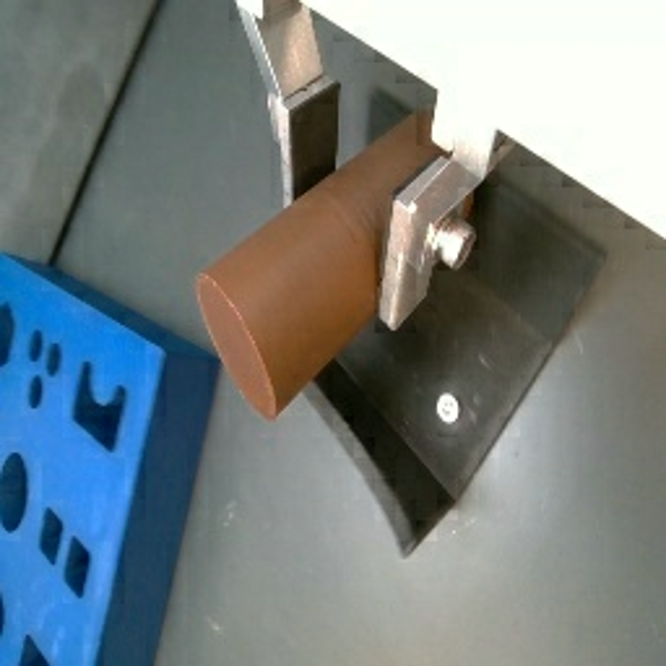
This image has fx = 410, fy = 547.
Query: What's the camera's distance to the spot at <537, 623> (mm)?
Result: ~179 mm
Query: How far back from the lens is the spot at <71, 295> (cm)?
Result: ~28.7 cm
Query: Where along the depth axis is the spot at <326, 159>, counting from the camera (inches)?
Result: ~6.2 in
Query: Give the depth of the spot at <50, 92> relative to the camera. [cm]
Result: ~34.6 cm
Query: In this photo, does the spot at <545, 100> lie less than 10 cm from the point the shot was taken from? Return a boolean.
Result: true
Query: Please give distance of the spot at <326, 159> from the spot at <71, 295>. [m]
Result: ~0.224 m
